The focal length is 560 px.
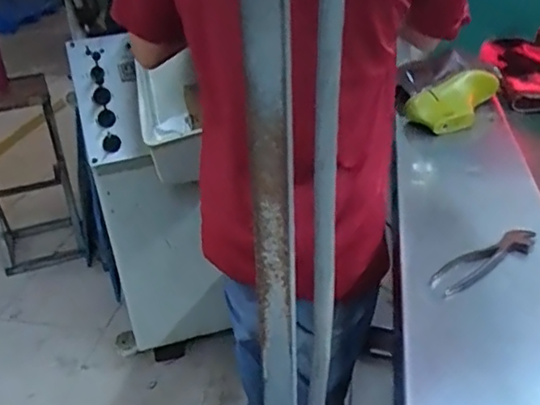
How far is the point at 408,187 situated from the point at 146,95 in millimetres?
563

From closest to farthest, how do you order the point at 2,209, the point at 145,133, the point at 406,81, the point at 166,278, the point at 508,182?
the point at 508,182, the point at 145,133, the point at 406,81, the point at 166,278, the point at 2,209

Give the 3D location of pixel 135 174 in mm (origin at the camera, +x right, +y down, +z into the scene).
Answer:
(-327, -68, 1357)

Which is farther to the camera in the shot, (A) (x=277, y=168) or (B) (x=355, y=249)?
(B) (x=355, y=249)

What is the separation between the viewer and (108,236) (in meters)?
1.494

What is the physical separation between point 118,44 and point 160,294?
2.312ft

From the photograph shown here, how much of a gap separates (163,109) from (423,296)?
773 mm

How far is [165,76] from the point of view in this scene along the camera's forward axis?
1.163m

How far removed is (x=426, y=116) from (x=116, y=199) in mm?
767

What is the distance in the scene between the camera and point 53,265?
85.43 inches

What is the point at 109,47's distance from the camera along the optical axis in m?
1.305

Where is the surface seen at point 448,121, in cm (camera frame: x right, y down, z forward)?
(37.2, -16.8, 116.9)

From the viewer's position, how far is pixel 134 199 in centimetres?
141.5

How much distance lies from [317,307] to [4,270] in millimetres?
1905

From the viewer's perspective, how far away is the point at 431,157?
1.111 meters

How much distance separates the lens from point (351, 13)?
63.6cm

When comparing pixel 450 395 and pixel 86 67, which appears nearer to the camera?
pixel 450 395

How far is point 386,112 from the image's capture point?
2.702 feet

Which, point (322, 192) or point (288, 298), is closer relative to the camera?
point (322, 192)

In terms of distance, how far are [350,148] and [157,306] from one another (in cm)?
103.3

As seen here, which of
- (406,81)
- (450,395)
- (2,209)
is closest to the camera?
(450,395)

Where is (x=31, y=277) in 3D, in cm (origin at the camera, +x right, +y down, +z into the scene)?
(-90.8, 28.5, 211.7)

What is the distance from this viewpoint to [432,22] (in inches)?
28.60
